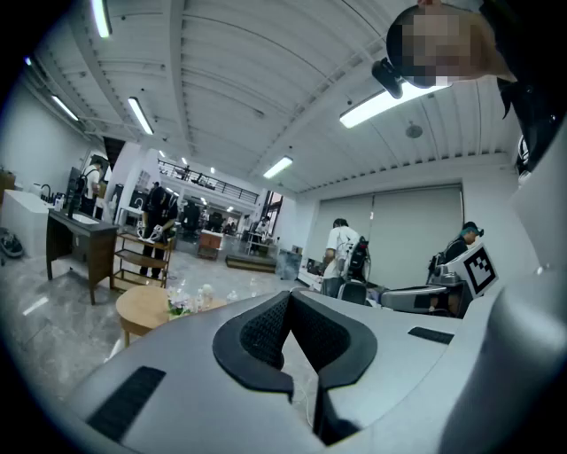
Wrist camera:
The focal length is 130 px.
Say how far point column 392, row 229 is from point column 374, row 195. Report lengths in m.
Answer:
0.87 m
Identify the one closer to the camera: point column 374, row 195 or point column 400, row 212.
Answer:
Point column 400, row 212
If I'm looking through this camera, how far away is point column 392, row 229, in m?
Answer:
2.19 m
